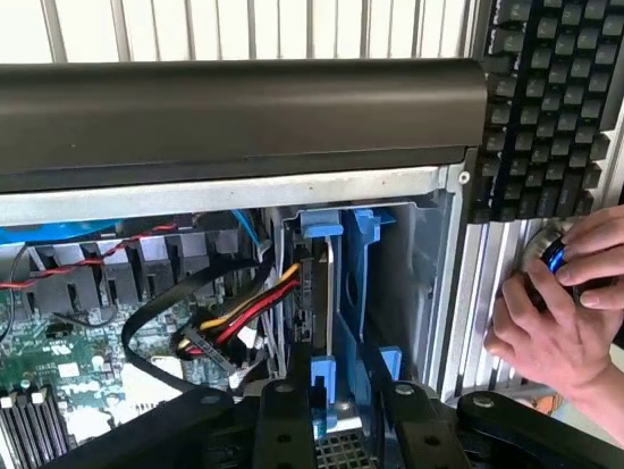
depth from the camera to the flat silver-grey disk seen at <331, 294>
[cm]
About 20.4 cm.

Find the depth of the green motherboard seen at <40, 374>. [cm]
About 33.1 cm.

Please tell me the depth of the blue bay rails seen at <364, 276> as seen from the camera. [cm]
About 22.9 cm.

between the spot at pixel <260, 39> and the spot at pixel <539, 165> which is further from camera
The spot at pixel <539, 165>.

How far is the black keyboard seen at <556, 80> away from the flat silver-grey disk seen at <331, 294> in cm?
About 24.3 cm.

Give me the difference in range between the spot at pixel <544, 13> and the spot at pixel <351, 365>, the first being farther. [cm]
About 7.2 cm.

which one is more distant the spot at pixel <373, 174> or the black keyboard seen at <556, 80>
The black keyboard seen at <556, 80>.

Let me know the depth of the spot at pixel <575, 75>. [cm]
About 32.1 cm.

